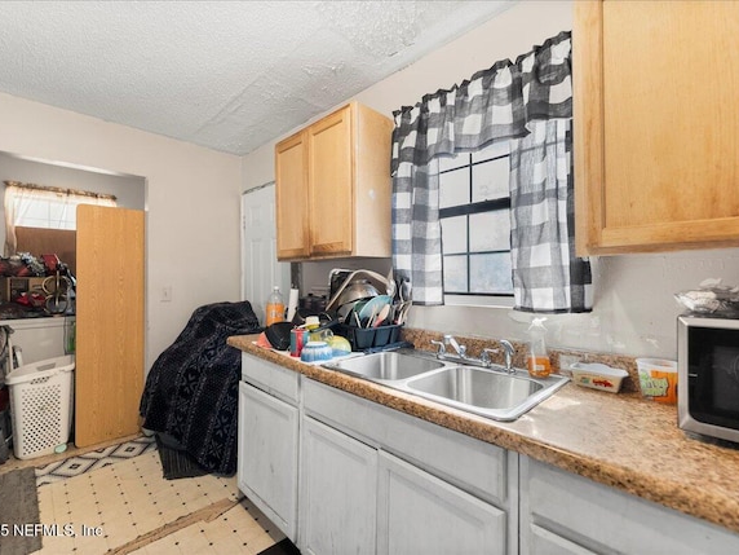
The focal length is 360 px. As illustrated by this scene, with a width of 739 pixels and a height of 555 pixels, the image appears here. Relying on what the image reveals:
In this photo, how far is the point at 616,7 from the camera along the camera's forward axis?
0.97m

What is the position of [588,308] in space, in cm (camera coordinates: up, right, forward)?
(-11, 79, 130)

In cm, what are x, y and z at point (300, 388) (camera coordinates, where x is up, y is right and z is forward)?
(-47, -29, 154)

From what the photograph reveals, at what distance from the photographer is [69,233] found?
3938 mm

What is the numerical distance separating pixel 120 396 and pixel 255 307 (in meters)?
1.19

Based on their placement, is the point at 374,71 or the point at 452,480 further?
the point at 374,71

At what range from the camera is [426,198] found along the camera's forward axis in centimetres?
183

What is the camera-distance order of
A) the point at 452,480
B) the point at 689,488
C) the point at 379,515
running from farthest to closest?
the point at 379,515 > the point at 452,480 > the point at 689,488

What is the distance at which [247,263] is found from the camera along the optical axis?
333cm

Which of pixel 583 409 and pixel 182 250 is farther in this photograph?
pixel 182 250

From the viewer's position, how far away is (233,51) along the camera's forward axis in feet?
6.06

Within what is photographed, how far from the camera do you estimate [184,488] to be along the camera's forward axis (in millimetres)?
2142

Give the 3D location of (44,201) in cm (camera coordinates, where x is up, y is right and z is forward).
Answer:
(79, -337, 378)

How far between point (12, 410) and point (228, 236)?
1.90 m

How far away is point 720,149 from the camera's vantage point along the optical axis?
82 cm

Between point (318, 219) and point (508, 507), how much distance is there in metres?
1.57

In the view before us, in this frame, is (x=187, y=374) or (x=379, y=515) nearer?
(x=379, y=515)

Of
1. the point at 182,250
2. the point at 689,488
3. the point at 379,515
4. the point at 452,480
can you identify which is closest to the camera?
the point at 689,488

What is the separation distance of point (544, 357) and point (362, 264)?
1.21 metres

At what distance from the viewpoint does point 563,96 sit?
130 cm

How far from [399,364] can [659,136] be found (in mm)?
1279

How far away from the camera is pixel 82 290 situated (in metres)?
2.64

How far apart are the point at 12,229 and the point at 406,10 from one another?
13.8 ft
